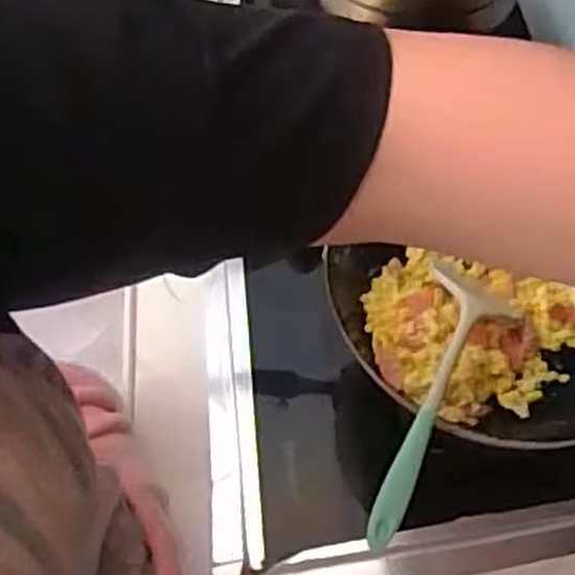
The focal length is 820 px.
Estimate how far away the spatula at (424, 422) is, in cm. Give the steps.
Edge pixels: (444, 257), (379, 551)
True size ≈ 22.1 cm
Apparent size = √((444 − 379)² + (551 − 257)²) = 301 px
Distance from the camera = focal length × true size ÷ apparent size = 820 × 22.1 ÷ 301 = 60.2 cm
